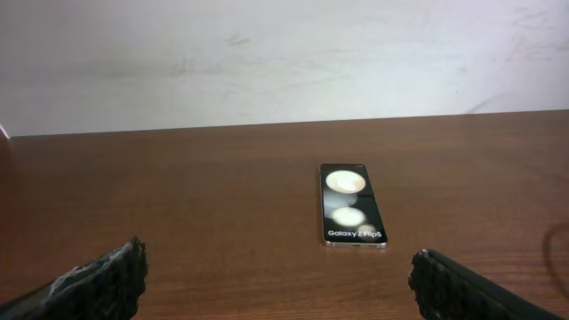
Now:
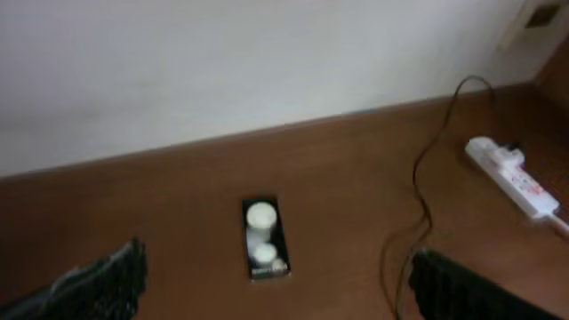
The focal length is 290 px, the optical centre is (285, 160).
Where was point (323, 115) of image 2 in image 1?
[421, 112]
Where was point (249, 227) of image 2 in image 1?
[328, 189]
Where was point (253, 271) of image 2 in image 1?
[330, 232]
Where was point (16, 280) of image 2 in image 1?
[62, 200]
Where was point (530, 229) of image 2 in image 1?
out of view
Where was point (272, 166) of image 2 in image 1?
[359, 145]
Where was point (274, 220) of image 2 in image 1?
[362, 187]
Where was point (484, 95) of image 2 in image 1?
out of view
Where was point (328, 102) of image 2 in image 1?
[429, 94]
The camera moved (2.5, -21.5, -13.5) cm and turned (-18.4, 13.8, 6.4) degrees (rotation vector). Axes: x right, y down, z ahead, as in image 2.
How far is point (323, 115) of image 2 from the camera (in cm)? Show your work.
Match in image 1: (421, 112)
Lens distortion: small
With the camera's turn undone = (421, 112) rotated by (18.4, -13.8, -6.4) degrees = (342, 3)
Shift in y = 3 - 115 = -112 px
Pixels from centre = 3 - 160 = -157 px
Depth = (focal length × move down - pixels from centre × move ahead) / shift = (290 × (-21.5) - (-157) × (-13.5)) / (-112) = (-6235 - 2119.5) / (-112) = -8354.5 / (-112) = 74.6 cm
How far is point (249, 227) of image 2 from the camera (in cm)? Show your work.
Match in image 1: (328, 189)
Lens distortion: small
With the camera's turn undone = (328, 189) rotated by (18.4, -13.8, -6.4) degrees = (255, 93)
Shift in y = 93 - 227 = -134 px
Pixels from centre = 93 - 160 = -67 px
Depth = (focal length × move down - pixels from centre × move ahead) / shift = (290 × (-21.5) - (-67) × (-13.5)) / (-134) = (-6235 - 904.5) / (-134) = -7139.5 / (-134) = 53.3 cm
